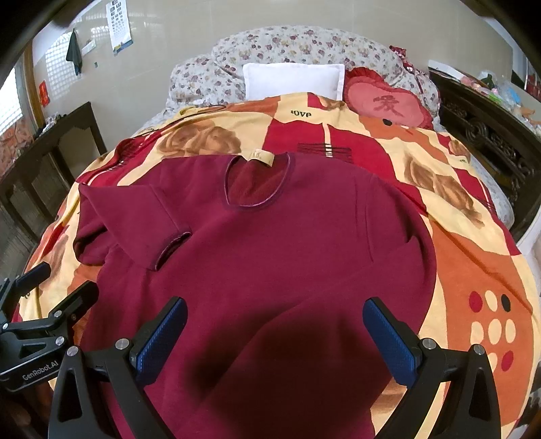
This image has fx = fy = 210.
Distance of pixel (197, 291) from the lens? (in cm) around 20 centimetres
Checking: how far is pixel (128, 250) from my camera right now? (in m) around 0.22 metres
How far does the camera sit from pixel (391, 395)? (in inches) around 5 inches
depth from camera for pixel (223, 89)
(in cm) around 71 centimetres
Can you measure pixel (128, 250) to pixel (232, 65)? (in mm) around 900 millimetres
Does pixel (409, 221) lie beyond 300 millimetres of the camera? no
